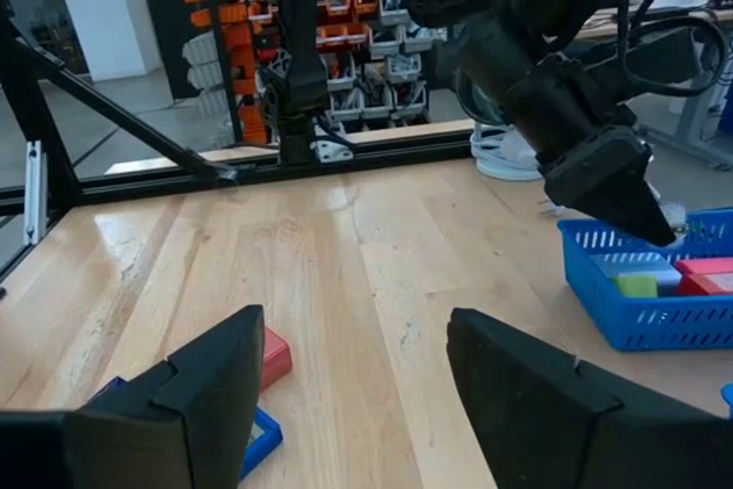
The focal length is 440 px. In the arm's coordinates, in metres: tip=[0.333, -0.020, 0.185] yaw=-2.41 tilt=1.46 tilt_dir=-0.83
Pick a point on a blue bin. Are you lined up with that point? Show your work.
Blue bin: pixel (667, 323)
Where the gripper would land if lowered vertically: below the image
Offset right in the image ≈ 0.214 m
Offset up in the image ≈ 0.149 m
Image right, in the arm's axes = (cos(yaw), sin(yaw)) = (cos(-2.41), sin(-2.41)) = (-0.744, -0.668)
Image up, in the arm's axes = (-sin(yaw), cos(yaw)) = (0.668, -0.744)
Move = offset right · image right + offset up · image up = 0.214 · (-0.744, -0.668) + 0.149 · (0.668, -0.744) = (-0.060, -0.254) m
New position = tip + move = (0.333, -0.020) + (-0.060, -0.254) = (0.273, -0.274) m
Distance to move = √((-0.060)² + (-0.254)²) = 0.261 m
Lined up (within 0.02 m)? 0.261 ≥ 0.02, so no
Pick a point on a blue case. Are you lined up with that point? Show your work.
Blue case: pixel (265, 439)
Where the gripper would land if lowered vertically: below the image
Offset right in the image ≈ -0.061 m
Offset up in the image ≈ 0.104 m
Image right, in the arm's axes = (cos(yaw), sin(yaw)) = (cos(-2.41), sin(-2.41)) = (-0.744, -0.668)
Image up, in the arm's axes = (-sin(yaw), cos(yaw)) = (0.668, -0.744)
Move = offset right · image right + offset up · image up = -0.061 · (-0.744, -0.668) + 0.104 · (0.668, -0.744) = (0.115, -0.037) m
New position = tip + move = (0.333, -0.020) + (0.115, -0.037) = (0.448, -0.057) m
Distance to move = √(0.115² + (-0.037)²) = 0.121 m
Lined up (within 0.02 m)? 0.121 ≥ 0.02, so no
